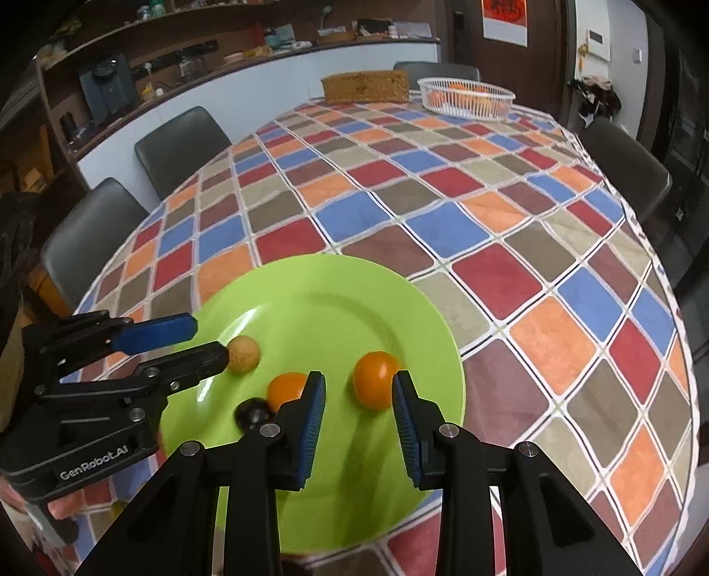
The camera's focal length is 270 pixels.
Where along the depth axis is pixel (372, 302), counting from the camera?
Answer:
20.2 centimeters
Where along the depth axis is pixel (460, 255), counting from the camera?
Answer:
24.0 centimeters
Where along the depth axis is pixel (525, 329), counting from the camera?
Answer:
18.7 centimeters
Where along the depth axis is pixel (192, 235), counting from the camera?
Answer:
32.5 centimeters
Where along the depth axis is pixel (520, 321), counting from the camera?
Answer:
19.2 centimeters
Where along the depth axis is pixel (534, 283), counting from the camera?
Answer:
21.2 centimeters
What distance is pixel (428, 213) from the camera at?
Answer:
28.2 centimeters
